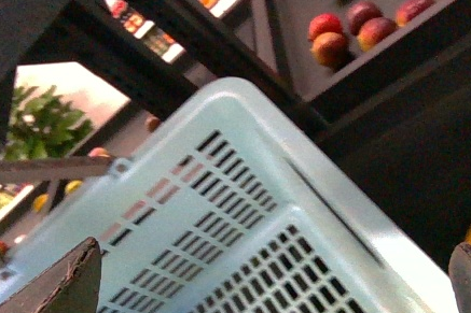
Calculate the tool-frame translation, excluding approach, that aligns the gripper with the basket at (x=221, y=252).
3.2 cm to the left and 27.0 cm down.
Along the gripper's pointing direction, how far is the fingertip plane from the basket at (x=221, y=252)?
Roughly 29.9 cm.
